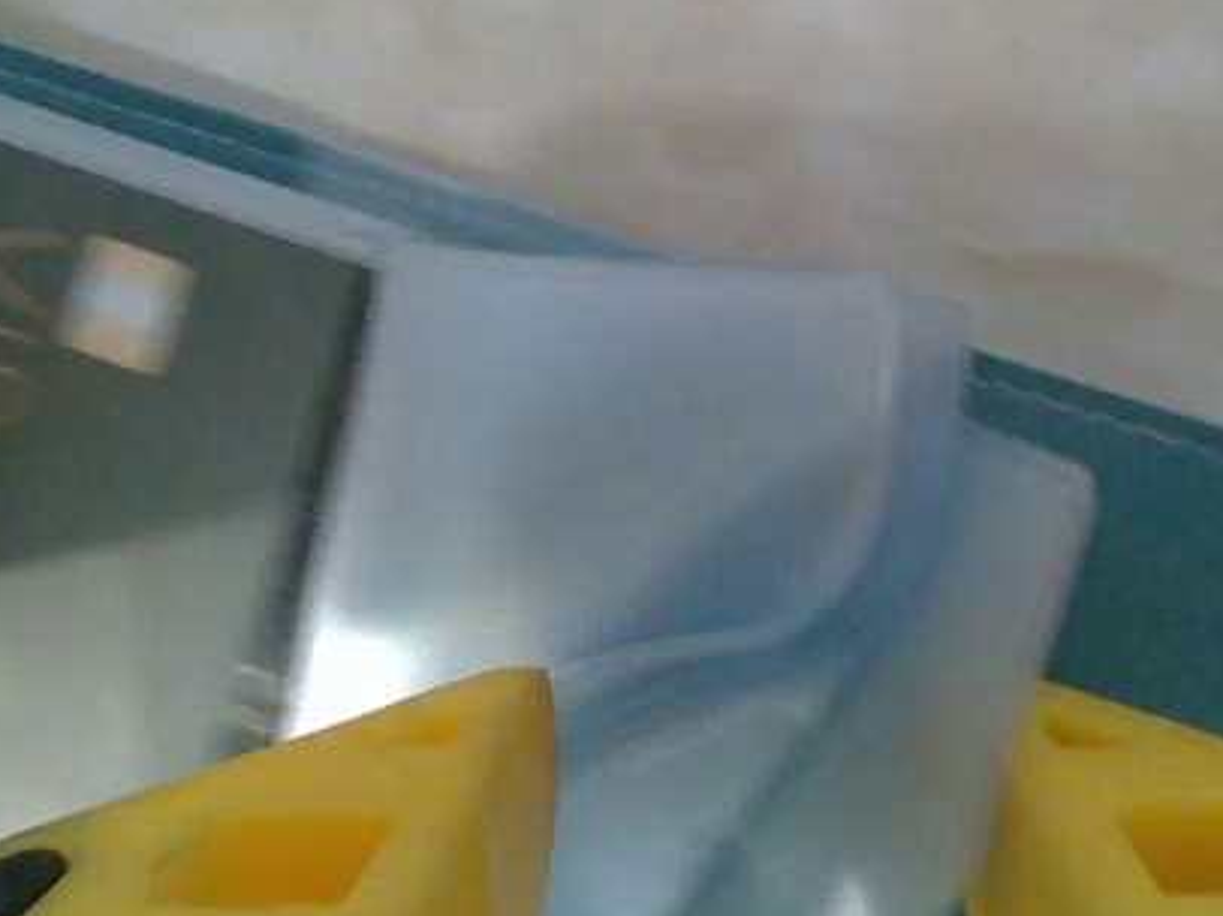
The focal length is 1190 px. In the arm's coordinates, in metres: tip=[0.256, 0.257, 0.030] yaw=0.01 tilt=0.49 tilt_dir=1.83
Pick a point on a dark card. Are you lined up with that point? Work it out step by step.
Dark card: pixel (79, 360)
Spot straight below the gripper: (758, 723)
Gap right in the picture ~ -0.067 m
Gap up in the picture ~ 0.029 m
Picture right, in the arm's axes = (cos(yaw), sin(yaw)) = (cos(0.01), sin(0.01)) = (1.000, 0.010)
Picture up, in the arm's axes = (-sin(yaw), cos(yaw)) = (-0.010, 1.000)
Move = gap right * picture right + gap up * picture up = -0.067 * (1.000, 0.010) + 0.029 * (-0.010, 1.000) = (-0.067, 0.028) m
Goal = tip + move = (0.256, 0.257) + (-0.067, 0.028) = (0.189, 0.285) m
Distance to move = sqrt((-0.067)**2 + 0.028**2) = 0.073 m
Lined up (within 0.02 m)? 0.073 >= 0.02, so no
